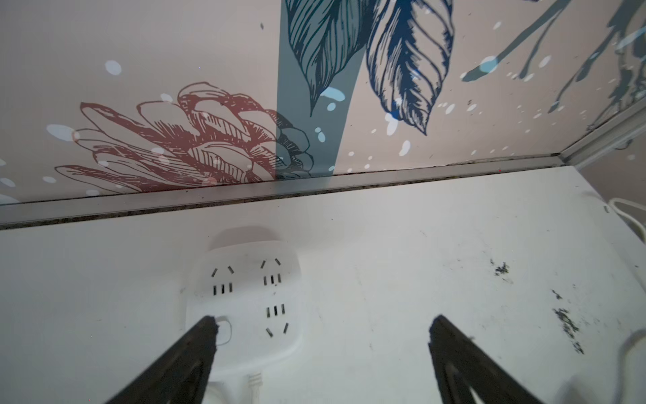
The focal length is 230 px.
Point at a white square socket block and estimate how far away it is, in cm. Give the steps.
Position in the image: (243, 288)
Edges: (186, 320), (301, 297)
Size in pixels = sqrt((301 - 186)**2 + (320 - 297)**2) = 117 px
Actual size ~ 9.4 cm
Depth = focal length * actual size / size in pixels = 230 * 9.4 / 117 = 18.5 cm
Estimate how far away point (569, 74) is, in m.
0.319
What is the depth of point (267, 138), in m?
0.269
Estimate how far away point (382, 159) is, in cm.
35.7
